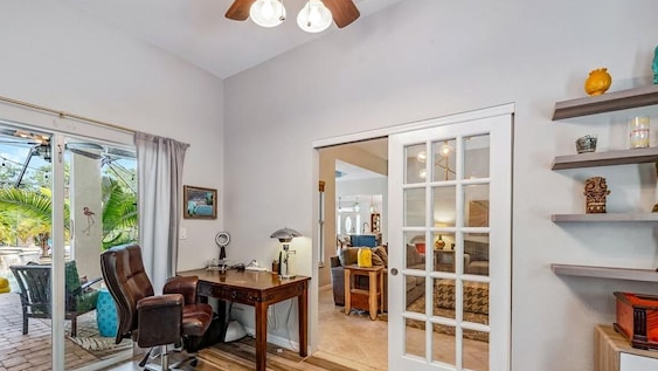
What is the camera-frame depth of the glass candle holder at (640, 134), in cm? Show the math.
Edge pixels: (639, 116), (639, 148)
Real size parallel to the image plane ≈ 16.8 cm
Size in pixels = 148 − 116 = 32 px
Focal length ≈ 300 px
Depth = focal length × real size / size in pixels = 300 × 16.8 / 32 = 157.5 cm
